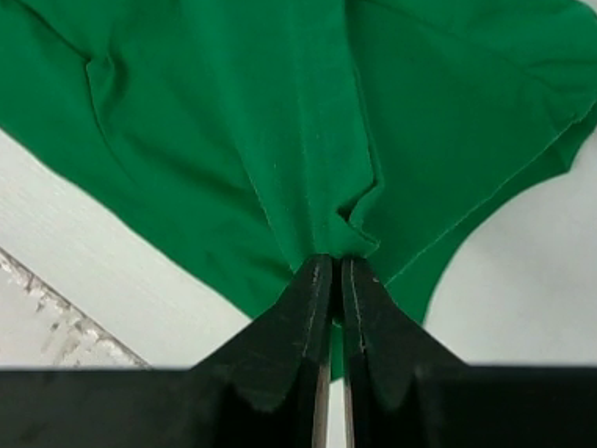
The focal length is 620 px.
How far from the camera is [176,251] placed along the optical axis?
1.222 ft

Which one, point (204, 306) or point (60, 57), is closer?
point (60, 57)

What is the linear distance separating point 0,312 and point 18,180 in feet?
0.327

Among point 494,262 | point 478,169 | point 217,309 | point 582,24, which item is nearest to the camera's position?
point 582,24

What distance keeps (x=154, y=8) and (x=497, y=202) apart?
0.206 m

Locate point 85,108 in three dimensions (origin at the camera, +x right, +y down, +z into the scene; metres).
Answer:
(-0.120, -0.065, 0.351)

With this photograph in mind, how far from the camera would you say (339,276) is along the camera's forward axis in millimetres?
128

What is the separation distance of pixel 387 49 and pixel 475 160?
70 mm

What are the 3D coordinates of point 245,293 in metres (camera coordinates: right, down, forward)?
(-0.031, 0.040, 0.368)

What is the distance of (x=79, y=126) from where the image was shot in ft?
1.171

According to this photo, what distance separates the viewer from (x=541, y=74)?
0.276m

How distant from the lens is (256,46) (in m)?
0.270

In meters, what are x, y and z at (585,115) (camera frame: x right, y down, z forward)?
(0.135, -0.051, 0.279)

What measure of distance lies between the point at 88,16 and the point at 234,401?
13.27 inches

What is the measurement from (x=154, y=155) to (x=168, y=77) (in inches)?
1.78

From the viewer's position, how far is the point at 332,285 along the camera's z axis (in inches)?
4.80

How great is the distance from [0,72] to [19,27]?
31mm

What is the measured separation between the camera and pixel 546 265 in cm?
32.3

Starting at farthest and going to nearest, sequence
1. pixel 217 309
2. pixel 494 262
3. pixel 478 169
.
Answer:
pixel 217 309 > pixel 494 262 > pixel 478 169

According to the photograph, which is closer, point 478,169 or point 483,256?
point 478,169

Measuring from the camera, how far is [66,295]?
0.412 metres

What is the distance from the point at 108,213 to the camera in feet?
1.249

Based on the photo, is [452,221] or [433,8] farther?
[452,221]
